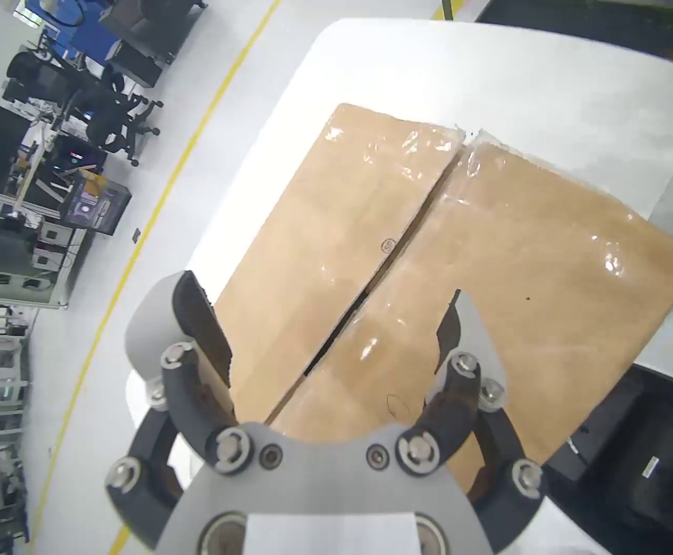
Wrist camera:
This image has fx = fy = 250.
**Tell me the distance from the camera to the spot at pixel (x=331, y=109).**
43.5 centimeters

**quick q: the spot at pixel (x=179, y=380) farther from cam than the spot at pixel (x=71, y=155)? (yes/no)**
No

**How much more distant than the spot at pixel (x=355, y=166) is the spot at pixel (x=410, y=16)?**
98.0 centimeters

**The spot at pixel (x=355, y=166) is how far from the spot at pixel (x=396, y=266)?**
8.6 centimeters

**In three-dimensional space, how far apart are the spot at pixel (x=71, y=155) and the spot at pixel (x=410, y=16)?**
379.8 centimeters

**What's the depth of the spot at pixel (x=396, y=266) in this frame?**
15.3 centimeters

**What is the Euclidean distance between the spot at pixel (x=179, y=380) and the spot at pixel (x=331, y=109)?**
49.3 centimeters

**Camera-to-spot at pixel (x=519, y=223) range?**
12.6 centimeters

